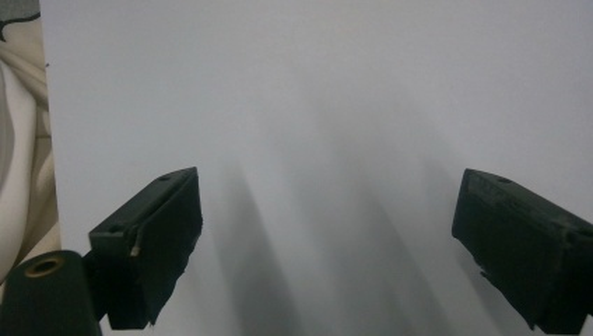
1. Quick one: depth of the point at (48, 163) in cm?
20.0 cm
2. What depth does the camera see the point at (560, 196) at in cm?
12.8 cm
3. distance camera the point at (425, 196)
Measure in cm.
13.0 cm
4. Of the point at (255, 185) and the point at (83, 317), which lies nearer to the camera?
The point at (83, 317)
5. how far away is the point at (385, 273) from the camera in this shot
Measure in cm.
11.7 cm
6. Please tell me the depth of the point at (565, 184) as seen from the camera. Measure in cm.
13.0 cm
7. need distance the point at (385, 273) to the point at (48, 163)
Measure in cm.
22.0 cm
